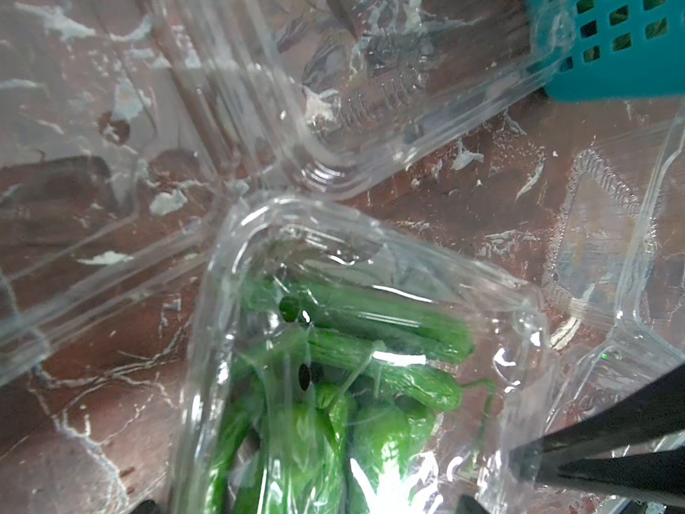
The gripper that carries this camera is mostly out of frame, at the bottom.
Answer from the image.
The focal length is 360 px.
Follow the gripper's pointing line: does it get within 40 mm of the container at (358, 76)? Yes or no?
no
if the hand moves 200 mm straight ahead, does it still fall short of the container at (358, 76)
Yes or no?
no
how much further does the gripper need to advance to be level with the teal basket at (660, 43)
129 mm
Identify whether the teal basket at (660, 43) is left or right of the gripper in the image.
right
